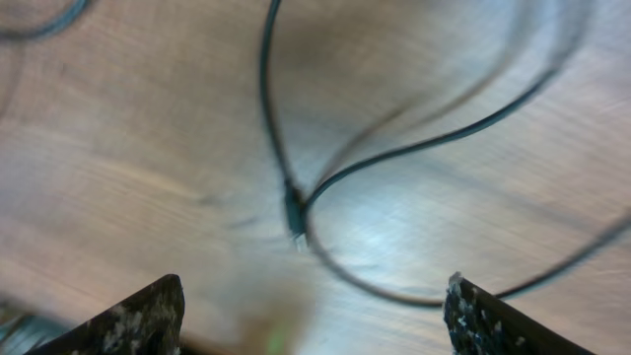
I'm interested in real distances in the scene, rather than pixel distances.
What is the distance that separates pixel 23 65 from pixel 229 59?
153 mm

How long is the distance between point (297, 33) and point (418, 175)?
0.350 feet

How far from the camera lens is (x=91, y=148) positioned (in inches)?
9.37

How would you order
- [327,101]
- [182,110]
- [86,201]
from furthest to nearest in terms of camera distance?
[86,201]
[182,110]
[327,101]

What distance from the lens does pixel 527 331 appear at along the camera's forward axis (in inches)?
2.47

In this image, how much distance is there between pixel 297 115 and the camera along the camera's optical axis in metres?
0.192

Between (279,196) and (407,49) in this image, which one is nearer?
(407,49)

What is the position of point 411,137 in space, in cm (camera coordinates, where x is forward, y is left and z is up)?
(18.3, -5.4, 2.3)

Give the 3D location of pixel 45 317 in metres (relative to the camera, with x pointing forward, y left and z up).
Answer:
(0.376, 0.321, -0.165)

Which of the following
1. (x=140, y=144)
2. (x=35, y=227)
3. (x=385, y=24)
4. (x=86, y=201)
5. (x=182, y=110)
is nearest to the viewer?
(x=385, y=24)

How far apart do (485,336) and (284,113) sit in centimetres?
15.3

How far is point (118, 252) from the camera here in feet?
0.948

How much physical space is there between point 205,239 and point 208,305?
0.265 feet

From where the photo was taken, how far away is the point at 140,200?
0.252m

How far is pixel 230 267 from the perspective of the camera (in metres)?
0.266

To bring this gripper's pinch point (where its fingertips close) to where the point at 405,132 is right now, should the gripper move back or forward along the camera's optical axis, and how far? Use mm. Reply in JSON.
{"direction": "forward", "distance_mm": 87}

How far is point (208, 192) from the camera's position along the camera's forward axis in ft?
0.767

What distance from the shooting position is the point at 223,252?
0.260 m

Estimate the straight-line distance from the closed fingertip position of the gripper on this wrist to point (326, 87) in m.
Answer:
0.120

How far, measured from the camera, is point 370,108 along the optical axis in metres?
0.181

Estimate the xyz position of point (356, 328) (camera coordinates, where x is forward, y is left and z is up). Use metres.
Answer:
(0.269, -0.033, -0.127)

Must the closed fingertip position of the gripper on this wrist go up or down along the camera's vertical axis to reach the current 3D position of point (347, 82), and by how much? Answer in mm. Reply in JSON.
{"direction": "up", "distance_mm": 87}

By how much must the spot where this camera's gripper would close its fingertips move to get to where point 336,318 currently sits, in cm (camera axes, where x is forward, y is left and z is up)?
(17.2, -1.8, -8.3)

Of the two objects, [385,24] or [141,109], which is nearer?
[385,24]

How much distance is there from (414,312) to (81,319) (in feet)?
1.209

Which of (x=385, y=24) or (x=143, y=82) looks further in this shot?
(x=143, y=82)

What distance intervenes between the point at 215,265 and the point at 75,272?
0.167 meters
